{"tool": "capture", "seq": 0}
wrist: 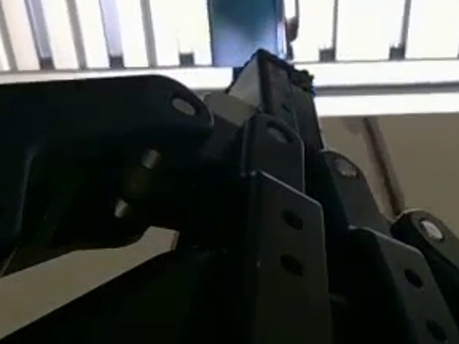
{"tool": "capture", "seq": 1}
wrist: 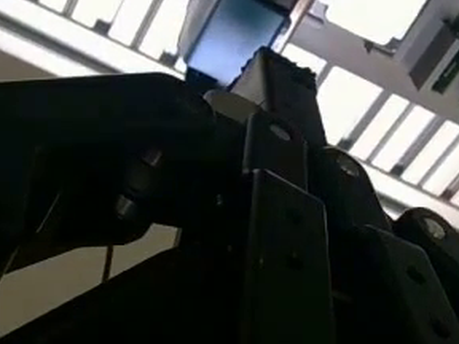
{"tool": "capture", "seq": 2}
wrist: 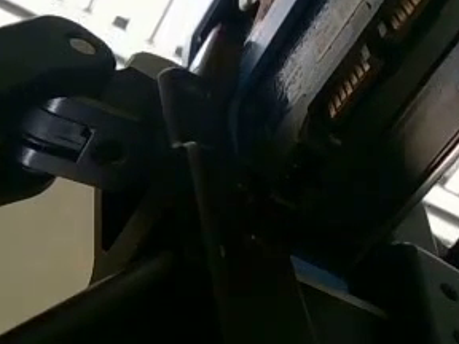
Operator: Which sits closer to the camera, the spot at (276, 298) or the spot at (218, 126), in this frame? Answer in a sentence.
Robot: Of the spot at (276, 298) and the spot at (218, 126), the one in front from the camera's view is the spot at (276, 298).
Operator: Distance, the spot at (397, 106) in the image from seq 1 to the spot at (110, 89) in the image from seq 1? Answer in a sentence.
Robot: The vector from the spot at (397, 106) in the image from seq 1 to the spot at (110, 89) in the image from seq 1 has a length of 29.0 cm.
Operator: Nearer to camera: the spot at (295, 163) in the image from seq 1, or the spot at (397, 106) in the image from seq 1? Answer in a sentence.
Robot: In the depth comparison of the spot at (295, 163) in the image from seq 1 and the spot at (397, 106) in the image from seq 1, the closer one is the spot at (295, 163) in the image from seq 1.
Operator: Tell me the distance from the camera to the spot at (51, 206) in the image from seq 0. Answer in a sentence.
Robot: The range from the camera to the spot at (51, 206) in the image from seq 0 is 9.2 cm.
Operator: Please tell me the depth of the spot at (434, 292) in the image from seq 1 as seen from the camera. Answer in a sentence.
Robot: Looking through the camera, the spot at (434, 292) in the image from seq 1 is about 8.7 cm away.
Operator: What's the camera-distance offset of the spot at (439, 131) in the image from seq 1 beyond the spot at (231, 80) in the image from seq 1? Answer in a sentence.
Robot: The difference in camera distance, the spot at (439, 131) in the image from seq 1 minus the spot at (231, 80) in the image from seq 1, is 19.3 cm.
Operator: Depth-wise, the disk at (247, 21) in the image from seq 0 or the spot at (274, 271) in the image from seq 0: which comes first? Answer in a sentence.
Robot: Between the disk at (247, 21) in the image from seq 0 and the spot at (274, 271) in the image from seq 0, the one closer to the camera is the spot at (274, 271) in the image from seq 0.
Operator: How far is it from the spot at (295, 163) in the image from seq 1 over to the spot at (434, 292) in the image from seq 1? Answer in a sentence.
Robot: distance from the spot at (295, 163) in the image from seq 1 to the spot at (434, 292) in the image from seq 1 is roughly 3.1 cm
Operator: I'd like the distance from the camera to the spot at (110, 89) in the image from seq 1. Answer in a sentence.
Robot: The spot at (110, 89) in the image from seq 1 lies at roughly 10.2 cm from the camera.
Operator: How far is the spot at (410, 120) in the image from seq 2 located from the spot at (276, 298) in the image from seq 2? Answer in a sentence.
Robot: The estimated distance from the spot at (276, 298) in the image from seq 2 to the spot at (410, 120) in the image from seq 2 is 3.8 cm.
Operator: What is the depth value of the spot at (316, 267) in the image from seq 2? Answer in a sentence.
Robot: The spot at (316, 267) in the image from seq 2 is at a depth of 10.9 cm.
